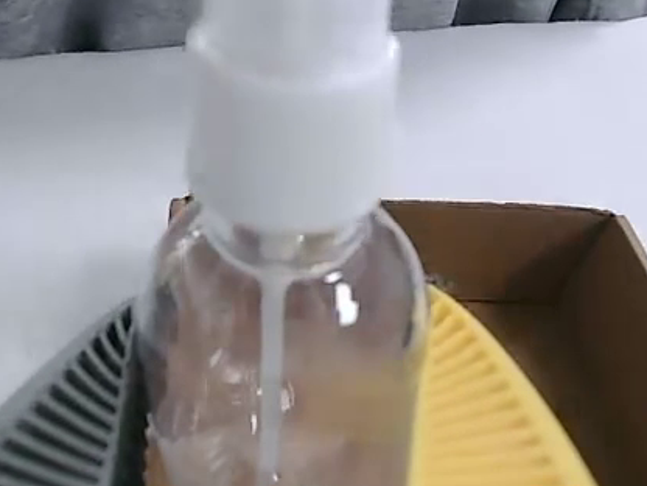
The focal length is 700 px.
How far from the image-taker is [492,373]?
107 mm

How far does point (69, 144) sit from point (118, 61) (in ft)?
0.245

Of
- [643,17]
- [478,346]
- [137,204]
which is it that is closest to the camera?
[478,346]

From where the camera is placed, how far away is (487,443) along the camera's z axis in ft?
0.312

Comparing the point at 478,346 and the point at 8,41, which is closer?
the point at 478,346

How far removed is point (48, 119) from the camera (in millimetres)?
339

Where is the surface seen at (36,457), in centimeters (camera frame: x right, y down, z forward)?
(-3.5, 2.6, 8.6)

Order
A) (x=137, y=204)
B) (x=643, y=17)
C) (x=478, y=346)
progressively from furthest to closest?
(x=643, y=17)
(x=137, y=204)
(x=478, y=346)

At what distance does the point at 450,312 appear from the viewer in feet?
0.394

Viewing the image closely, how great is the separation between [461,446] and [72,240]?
0.230 metres

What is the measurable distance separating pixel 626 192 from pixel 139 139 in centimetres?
23.4

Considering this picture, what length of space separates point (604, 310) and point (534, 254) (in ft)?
0.098

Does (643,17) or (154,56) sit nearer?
(154,56)

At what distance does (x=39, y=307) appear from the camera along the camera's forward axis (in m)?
0.262

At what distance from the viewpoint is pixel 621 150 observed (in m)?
0.368

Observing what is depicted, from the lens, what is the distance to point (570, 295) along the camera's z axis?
10.86 inches

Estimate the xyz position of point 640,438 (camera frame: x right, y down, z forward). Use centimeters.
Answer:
(9.8, 6.0, 23.4)

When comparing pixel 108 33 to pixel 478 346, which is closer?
pixel 478 346

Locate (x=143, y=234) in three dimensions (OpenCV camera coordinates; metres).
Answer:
(-0.076, -0.003, 0.294)

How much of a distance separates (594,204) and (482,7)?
0.154m

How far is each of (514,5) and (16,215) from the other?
0.306 m

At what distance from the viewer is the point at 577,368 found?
26.7cm

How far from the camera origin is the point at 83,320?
0.853 feet
